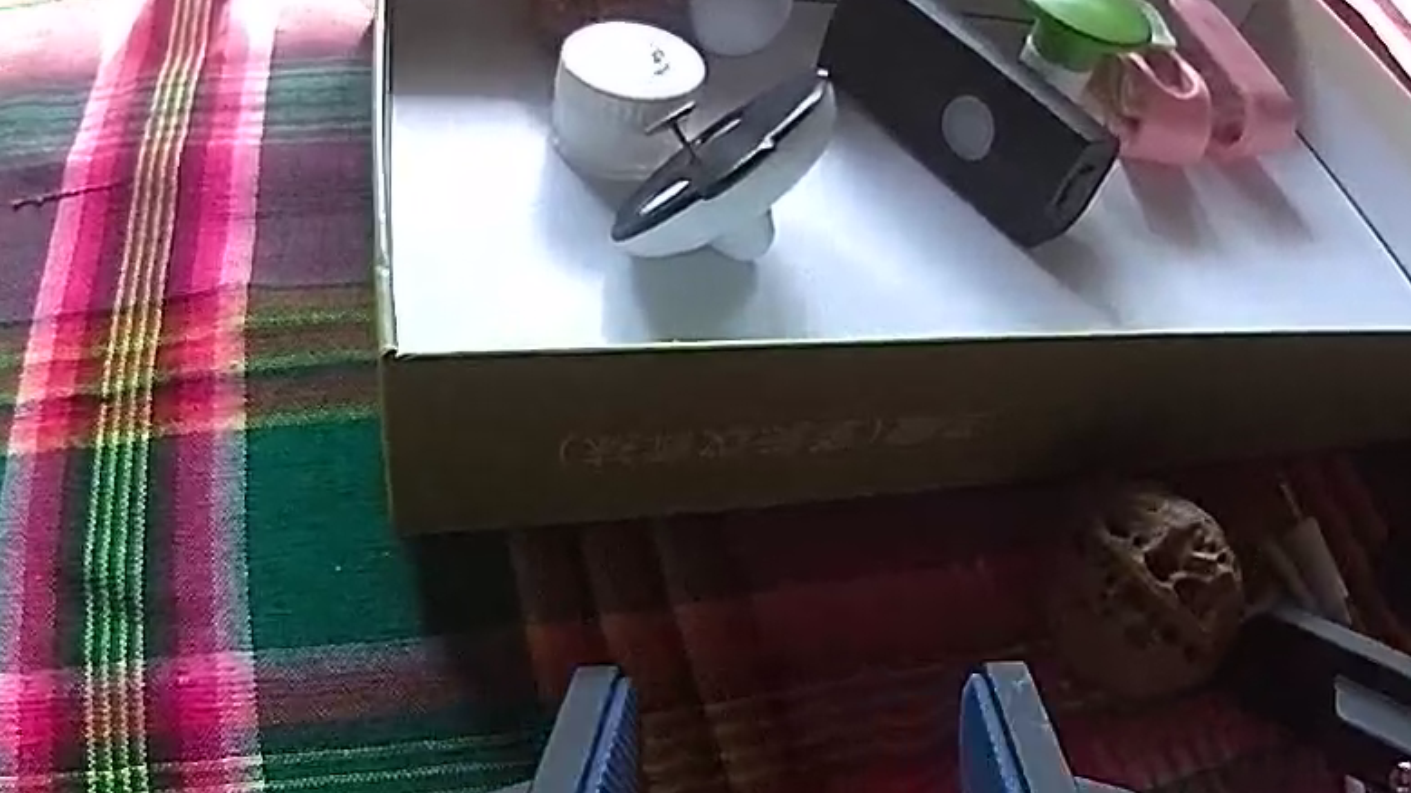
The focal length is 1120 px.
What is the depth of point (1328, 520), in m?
0.20
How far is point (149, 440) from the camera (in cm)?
14.5
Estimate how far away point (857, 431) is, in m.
0.15
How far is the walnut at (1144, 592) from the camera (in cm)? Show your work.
True span ≈ 2.8 cm
Edge pixels: (1099, 684), (1190, 501)
Span in the image = √((1190 - 1099)² + (684 - 501)²) = 204 px
Distance from the camera = focal length × true span / span in the image = 1120 × 2.8 / 204 = 15.4 cm
